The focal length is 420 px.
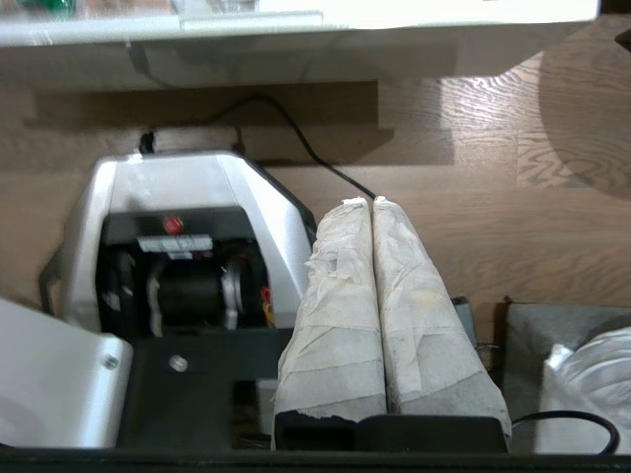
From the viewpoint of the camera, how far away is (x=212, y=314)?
80.4 cm

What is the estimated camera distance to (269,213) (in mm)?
734

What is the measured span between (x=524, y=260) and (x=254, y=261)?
0.605 metres

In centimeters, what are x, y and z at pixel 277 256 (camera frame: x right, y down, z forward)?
(-6.5, 3.6, 74.2)

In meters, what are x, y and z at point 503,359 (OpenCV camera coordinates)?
(0.387, 0.254, 0.848)

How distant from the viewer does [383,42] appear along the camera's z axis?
398mm

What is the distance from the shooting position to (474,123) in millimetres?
883

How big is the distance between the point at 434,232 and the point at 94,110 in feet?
2.684

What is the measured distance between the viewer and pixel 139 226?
0.758 m

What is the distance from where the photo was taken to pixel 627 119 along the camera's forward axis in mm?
853

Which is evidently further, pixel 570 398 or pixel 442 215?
pixel 442 215

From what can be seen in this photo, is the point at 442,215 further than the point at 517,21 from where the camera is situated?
Yes

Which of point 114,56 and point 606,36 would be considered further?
point 606,36

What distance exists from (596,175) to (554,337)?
450 mm

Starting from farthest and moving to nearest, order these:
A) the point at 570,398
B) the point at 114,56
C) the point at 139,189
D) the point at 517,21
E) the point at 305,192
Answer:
the point at 305,192 > the point at 139,189 > the point at 570,398 > the point at 114,56 > the point at 517,21

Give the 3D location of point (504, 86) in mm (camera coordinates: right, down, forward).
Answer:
(397, -314, 865)

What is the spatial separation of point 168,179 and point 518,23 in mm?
577

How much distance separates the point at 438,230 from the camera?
36.77 inches

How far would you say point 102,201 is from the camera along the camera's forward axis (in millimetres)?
756

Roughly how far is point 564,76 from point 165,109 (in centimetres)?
85.7

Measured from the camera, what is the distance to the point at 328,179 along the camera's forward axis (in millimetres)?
947

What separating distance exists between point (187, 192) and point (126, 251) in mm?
166

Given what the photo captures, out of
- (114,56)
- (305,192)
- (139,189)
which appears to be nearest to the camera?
(114,56)
